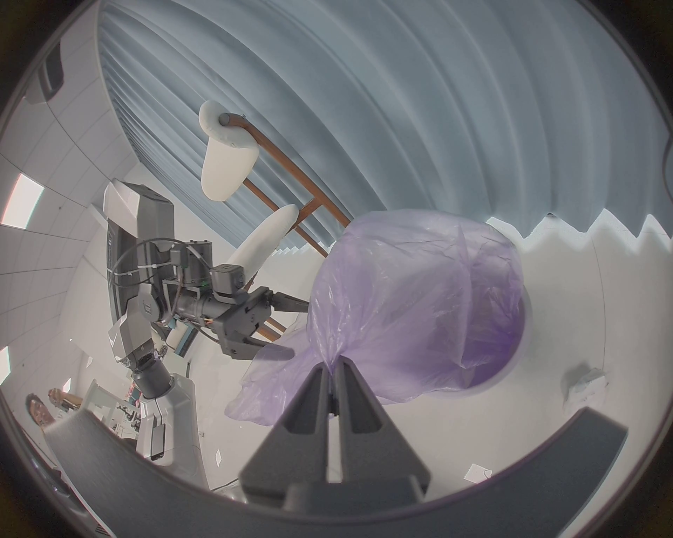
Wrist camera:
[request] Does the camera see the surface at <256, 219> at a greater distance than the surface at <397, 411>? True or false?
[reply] True.
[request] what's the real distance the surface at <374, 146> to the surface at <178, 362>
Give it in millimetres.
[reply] 3349 millimeters.
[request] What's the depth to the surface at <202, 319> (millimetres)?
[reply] 203 millimeters.
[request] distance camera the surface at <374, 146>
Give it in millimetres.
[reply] 445 millimeters.
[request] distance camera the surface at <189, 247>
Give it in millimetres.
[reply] 204 millimeters.
